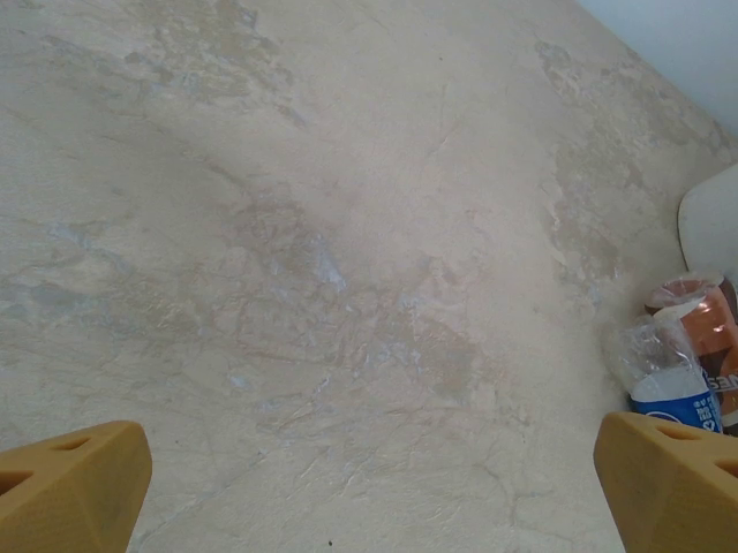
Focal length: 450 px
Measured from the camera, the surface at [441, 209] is 31 cm away.
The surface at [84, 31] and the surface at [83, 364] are 17 cm apart.
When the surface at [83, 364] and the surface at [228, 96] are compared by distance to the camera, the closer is the surface at [83, 364].
